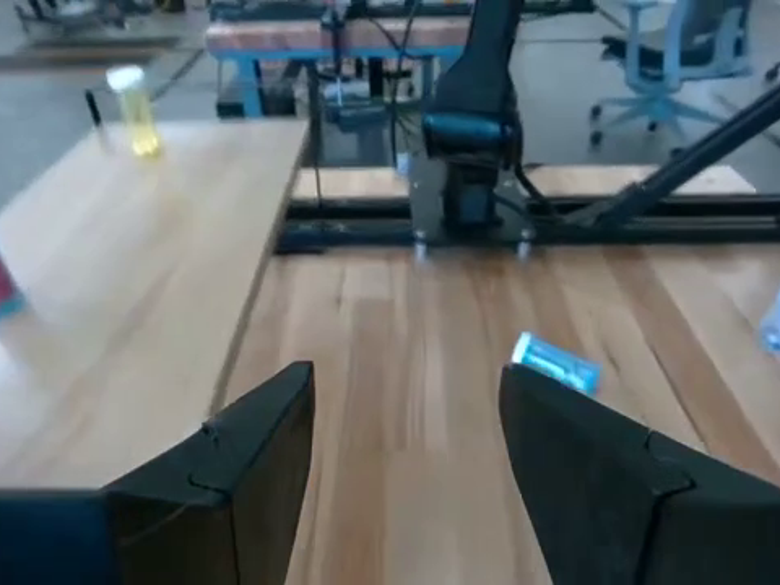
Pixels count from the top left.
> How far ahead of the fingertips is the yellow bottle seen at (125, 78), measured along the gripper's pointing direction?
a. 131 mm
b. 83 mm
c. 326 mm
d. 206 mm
c
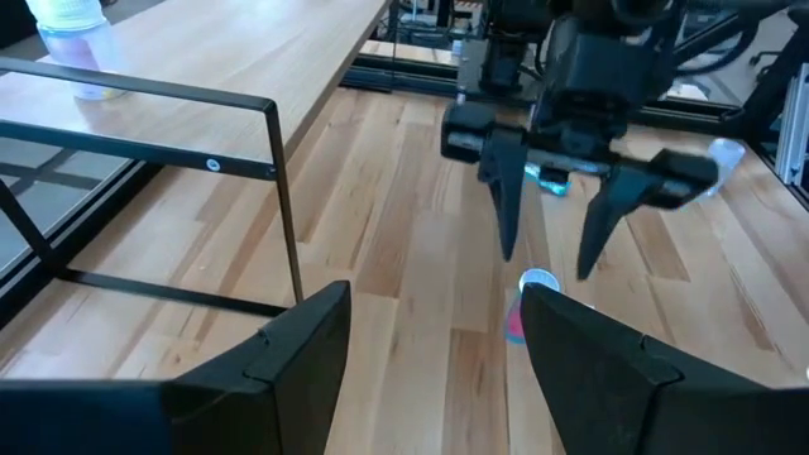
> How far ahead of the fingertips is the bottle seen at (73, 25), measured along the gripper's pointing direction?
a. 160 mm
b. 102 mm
a
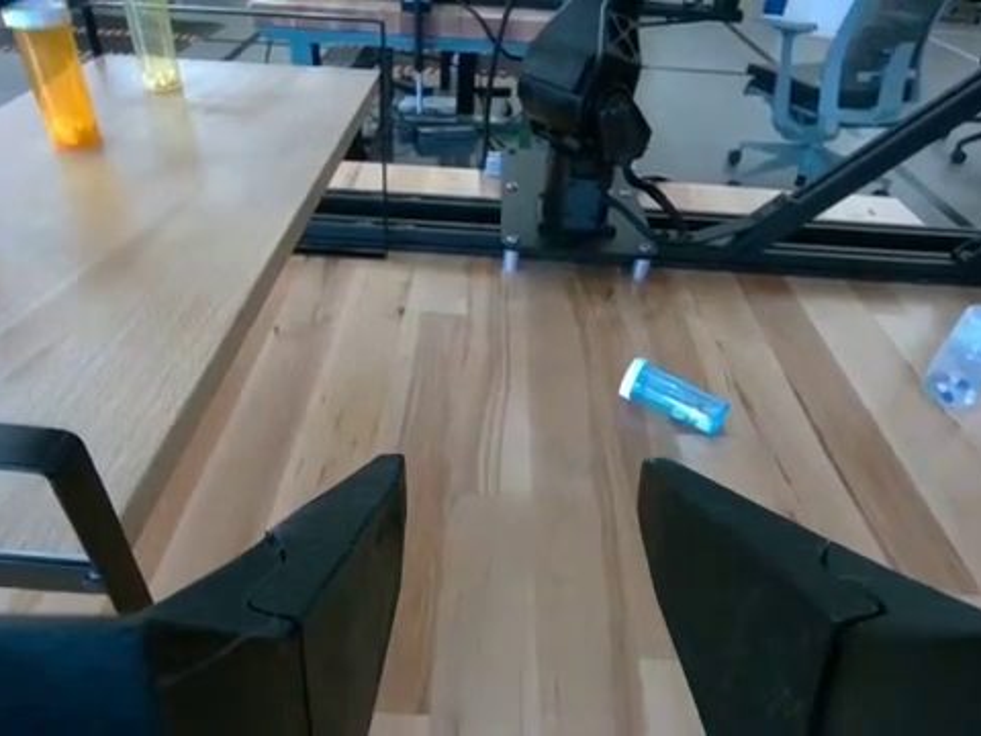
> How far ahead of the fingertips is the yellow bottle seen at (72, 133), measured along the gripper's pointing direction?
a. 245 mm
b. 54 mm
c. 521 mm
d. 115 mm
a
